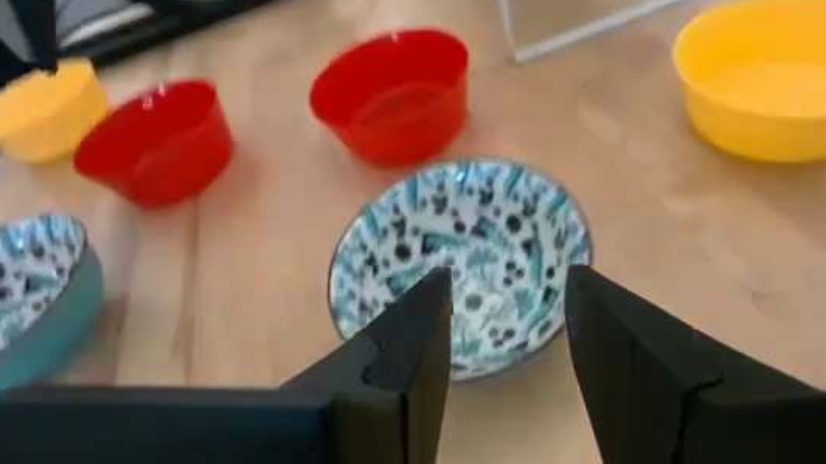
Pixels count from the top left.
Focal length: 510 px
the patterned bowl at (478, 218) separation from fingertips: 0.166 m.
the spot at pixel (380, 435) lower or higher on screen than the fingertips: Lower.
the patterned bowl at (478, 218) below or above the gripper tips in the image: Above.
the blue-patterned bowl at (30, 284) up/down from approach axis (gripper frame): Down by 0.114 m.
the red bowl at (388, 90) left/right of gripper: Left.
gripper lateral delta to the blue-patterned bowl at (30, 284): Left by 0.295 m.
